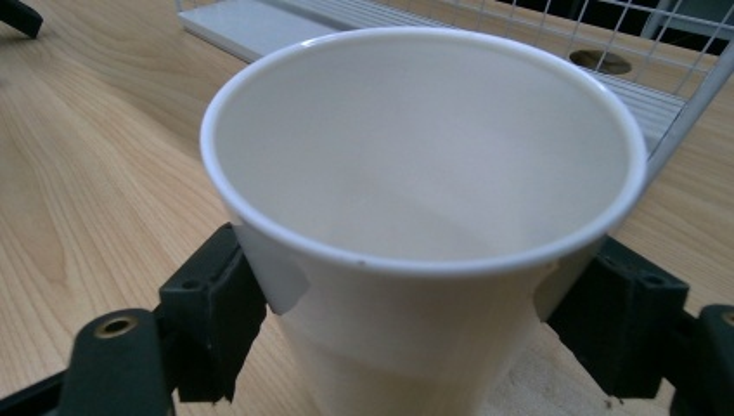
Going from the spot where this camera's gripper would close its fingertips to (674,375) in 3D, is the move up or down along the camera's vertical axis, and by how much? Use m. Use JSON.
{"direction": "down", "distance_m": 0.022}

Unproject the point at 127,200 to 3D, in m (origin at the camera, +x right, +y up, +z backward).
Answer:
(-0.125, 0.004, -0.196)

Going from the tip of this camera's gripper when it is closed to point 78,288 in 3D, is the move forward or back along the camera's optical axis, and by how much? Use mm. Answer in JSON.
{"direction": "forward", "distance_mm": 47}

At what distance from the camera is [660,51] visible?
0.34 meters

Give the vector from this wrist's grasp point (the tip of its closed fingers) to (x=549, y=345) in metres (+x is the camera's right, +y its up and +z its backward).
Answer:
(0.063, -0.047, -0.034)

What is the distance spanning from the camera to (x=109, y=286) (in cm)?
16.0

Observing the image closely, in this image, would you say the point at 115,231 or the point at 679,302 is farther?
the point at 115,231

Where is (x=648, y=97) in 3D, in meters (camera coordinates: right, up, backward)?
(0.185, 0.072, -0.245)

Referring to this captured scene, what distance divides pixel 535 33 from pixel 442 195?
1.154 feet

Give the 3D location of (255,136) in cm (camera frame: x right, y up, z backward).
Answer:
(-2.1, 1.3, -7.1)

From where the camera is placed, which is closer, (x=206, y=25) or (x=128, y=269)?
(x=128, y=269)

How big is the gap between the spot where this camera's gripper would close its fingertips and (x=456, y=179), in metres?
0.03

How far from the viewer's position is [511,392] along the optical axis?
134 millimetres

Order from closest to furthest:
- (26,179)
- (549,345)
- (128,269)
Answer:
(549,345) < (128,269) < (26,179)

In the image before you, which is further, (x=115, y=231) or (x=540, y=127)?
(x=115, y=231)

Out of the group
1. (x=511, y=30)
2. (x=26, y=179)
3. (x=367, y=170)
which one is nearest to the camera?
(x=367, y=170)

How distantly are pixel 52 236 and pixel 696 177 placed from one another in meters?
0.35

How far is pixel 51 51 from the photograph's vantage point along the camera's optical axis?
1.072ft

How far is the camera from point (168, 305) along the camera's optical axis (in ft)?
0.20

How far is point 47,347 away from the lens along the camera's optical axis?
14.2 centimetres

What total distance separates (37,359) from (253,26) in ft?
0.93

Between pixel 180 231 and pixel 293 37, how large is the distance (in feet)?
0.66

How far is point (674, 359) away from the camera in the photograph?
2.52 inches

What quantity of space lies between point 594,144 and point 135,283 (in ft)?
0.57

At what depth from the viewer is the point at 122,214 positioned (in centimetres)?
18.9

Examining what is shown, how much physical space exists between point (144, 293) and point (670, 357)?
17.4 centimetres

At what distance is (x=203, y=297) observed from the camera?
61 mm
